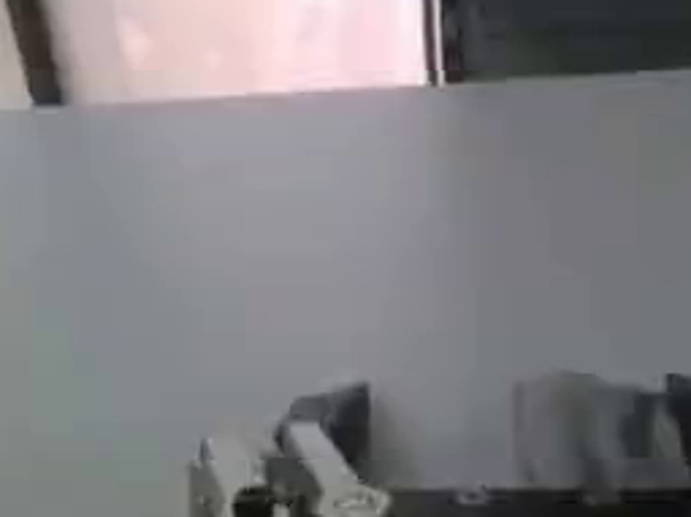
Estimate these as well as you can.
Operator: Pixel (413, 23) or pixel (223, 301): which one is farther away from the camera?
Robot: Pixel (413, 23), by depth.
Operator: Pixel (413, 23) to pixel (196, 372), how far?
Robot: Around 1324 millimetres.
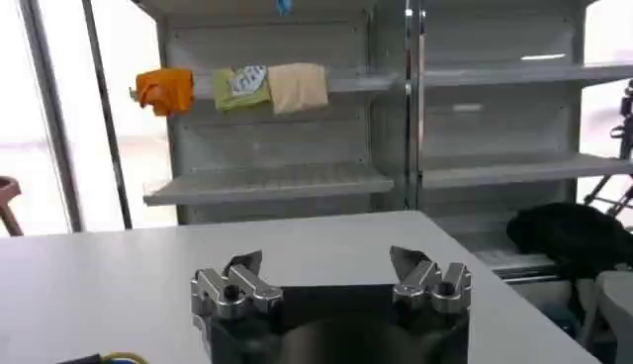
Operator: Pixel (414, 32) to pixel (471, 235), how far?
Robot: Around 989 millimetres.
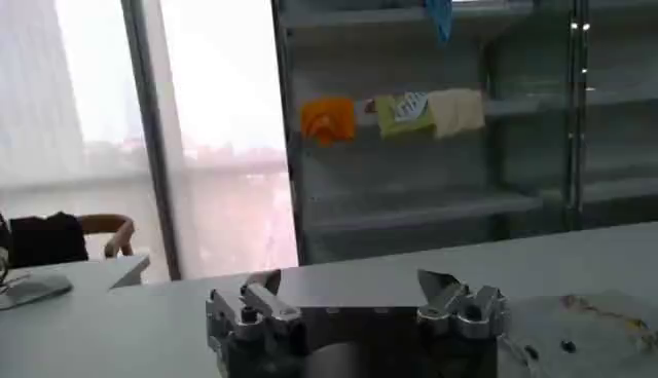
Operator: Pixel (549, 304) to pixel (616, 29), how far?
Robot: Around 1832 millimetres.
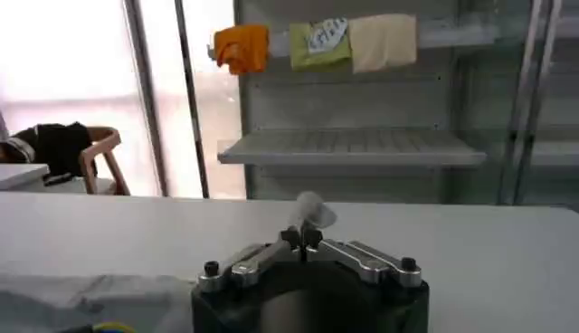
Operator: Pixel (427, 228) to pixel (81, 76), how far?
Robot: Around 2193 millimetres.
